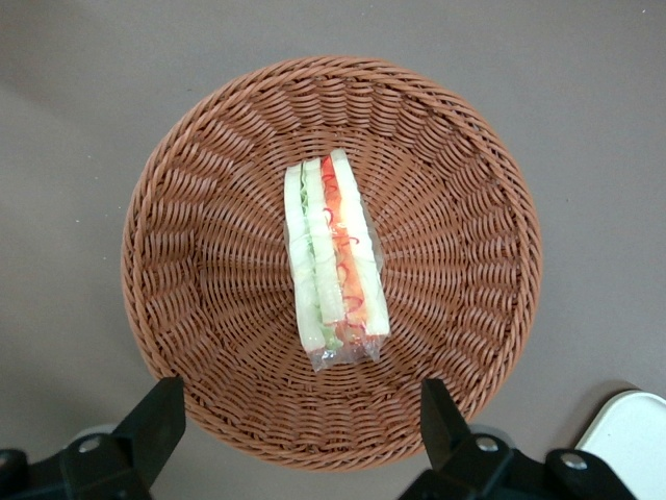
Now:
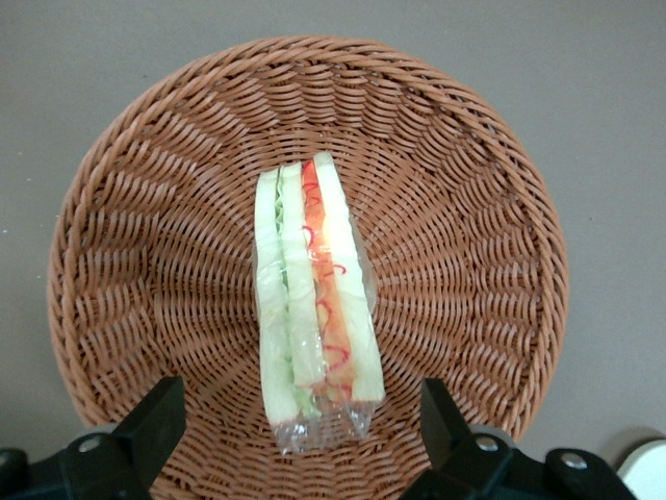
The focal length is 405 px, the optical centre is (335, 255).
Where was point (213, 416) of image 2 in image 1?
[250, 371]
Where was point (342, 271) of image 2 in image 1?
[356, 242]
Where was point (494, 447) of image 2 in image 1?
on the gripper
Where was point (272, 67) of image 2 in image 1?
[296, 81]
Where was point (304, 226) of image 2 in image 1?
[325, 208]
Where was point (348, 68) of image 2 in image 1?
[357, 80]
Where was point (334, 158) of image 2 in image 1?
[347, 154]
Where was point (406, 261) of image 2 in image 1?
[408, 238]
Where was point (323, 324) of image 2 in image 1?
[342, 280]
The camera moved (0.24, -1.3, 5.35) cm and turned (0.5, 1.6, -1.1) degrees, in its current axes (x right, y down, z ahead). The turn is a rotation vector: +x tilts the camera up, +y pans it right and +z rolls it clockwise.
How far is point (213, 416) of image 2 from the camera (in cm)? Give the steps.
Match in image 1: (250, 371)
Lens distortion: small
With the camera's turn undone = (250, 371) rotated by (-0.5, -1.6, 1.1) degrees = (236, 374)
Parallax in y = 374 - 416 = -42 px
Pixels from centre = 374 - 255 = 119 px
Depth = (focal length * move down - pixels from centre * move ahead) / parallax = (405 * (-1.3) - 119 * 5.35) / (-42) = (-526.5 - 636.65) / (-42) = -1163.15 / (-42) = 27.7 cm
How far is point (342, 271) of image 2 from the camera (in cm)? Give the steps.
Match in image 1: (356, 242)
Lens distortion: small
With the camera's turn undone = (356, 242) rotated by (-0.5, -1.6, 1.1) degrees = (345, 246)
Parallax in y = 246 - 271 = -25 px
Pixels from centre = 246 - 255 = -9 px
Depth = (focal length * move down - pixels from centre * move ahead) / parallax = (405 * (-1.3) - (-9) * 5.35) / (-25) = (-526.5 - (-48.15)) / (-25) = -478.35 / (-25) = 19.1 cm
